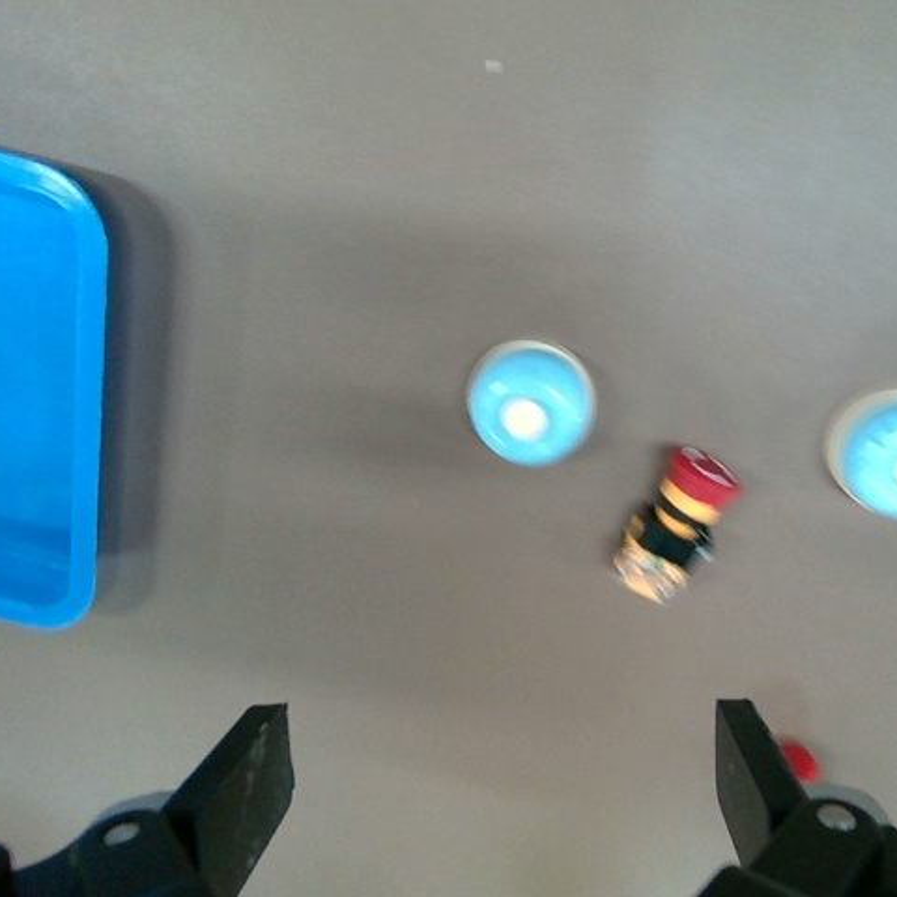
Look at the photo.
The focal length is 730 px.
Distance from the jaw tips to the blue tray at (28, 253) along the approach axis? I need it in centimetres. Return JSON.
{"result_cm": 23.8}
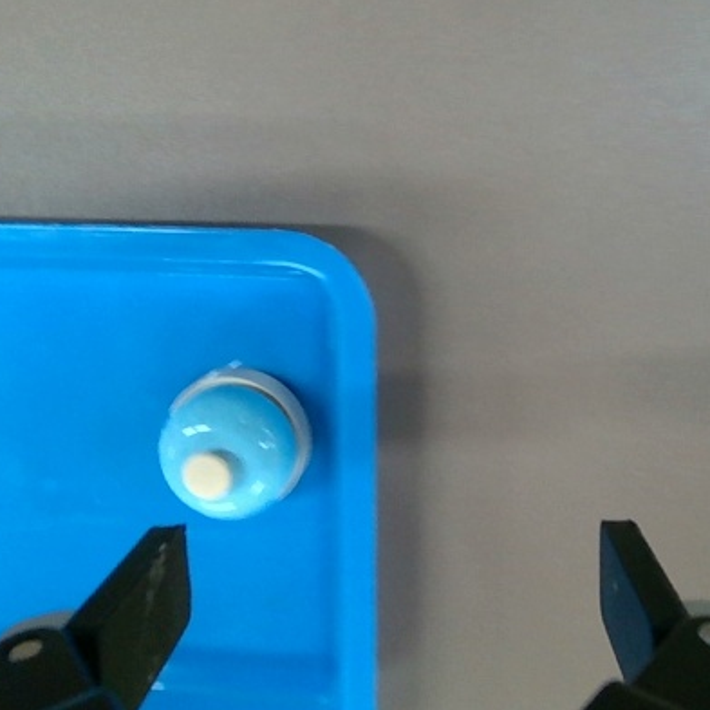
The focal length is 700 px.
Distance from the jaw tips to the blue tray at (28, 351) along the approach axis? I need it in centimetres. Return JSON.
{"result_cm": 16.5}
